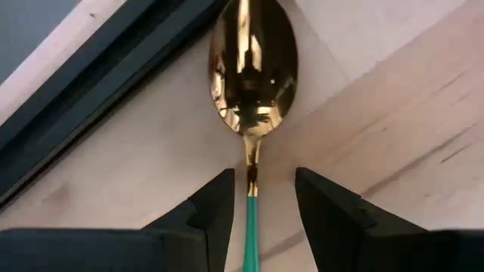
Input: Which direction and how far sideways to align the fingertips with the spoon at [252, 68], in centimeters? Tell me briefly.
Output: 0.7 cm to the left, approximately.
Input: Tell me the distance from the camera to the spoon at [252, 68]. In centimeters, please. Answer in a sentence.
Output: It's 9.0 cm away.
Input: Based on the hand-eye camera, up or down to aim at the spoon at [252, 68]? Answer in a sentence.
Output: That's a move up.
